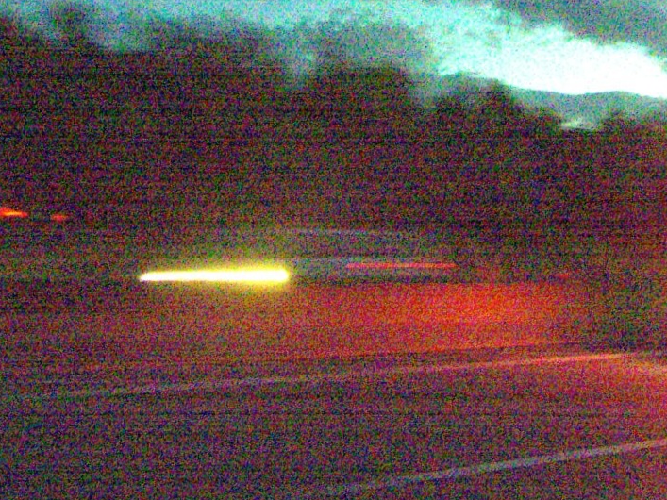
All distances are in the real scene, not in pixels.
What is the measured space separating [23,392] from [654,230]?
49.7 m

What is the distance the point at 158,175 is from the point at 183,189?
5.36 feet

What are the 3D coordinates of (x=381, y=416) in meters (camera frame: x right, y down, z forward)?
(0.38, 1.29, 7.54)

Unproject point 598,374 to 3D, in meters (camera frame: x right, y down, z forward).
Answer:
(2.82, 1.27, 10.08)

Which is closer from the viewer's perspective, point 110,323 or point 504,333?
point 110,323

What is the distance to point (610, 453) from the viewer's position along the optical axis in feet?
21.4

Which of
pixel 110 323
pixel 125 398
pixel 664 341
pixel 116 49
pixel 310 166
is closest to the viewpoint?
pixel 125 398

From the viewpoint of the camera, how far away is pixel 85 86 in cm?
3916

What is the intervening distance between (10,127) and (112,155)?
4821 millimetres

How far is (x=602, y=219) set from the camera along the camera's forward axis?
177 feet

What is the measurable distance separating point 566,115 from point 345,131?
17909 mm

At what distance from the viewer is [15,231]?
33260 millimetres

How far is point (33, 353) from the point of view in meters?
9.21

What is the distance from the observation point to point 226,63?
5946cm

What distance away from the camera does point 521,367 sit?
1066 centimetres

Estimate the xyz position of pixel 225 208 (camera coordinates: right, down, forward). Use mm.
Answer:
(-4647, -1685, 39557)

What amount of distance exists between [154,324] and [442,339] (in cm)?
390

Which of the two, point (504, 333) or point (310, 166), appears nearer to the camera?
point (504, 333)

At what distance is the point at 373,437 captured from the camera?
6804mm

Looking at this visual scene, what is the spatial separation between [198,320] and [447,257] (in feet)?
43.5

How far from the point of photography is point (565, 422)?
24.8 feet

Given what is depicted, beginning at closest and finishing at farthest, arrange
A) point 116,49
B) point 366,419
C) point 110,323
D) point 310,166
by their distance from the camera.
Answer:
point 366,419 < point 110,323 < point 310,166 < point 116,49

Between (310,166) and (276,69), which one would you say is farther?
(276,69)
